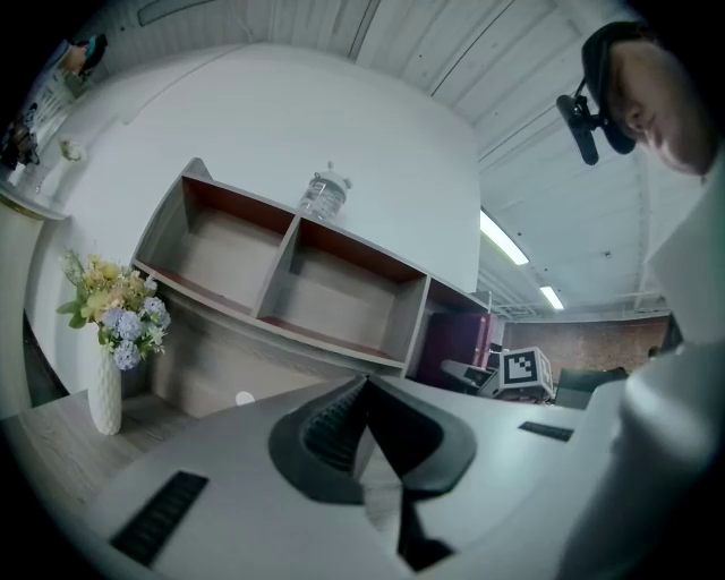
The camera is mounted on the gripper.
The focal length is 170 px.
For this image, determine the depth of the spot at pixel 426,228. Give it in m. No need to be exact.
Roughly 0.56 m from the viewpoint.
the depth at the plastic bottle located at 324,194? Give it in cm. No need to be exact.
I'd say 34 cm.
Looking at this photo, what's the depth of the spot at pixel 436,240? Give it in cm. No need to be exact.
That's 57 cm.
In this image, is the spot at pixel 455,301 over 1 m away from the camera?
No
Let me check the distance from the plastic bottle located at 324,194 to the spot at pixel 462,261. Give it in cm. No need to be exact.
About 55 cm apart.
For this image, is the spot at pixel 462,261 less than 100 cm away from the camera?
Yes
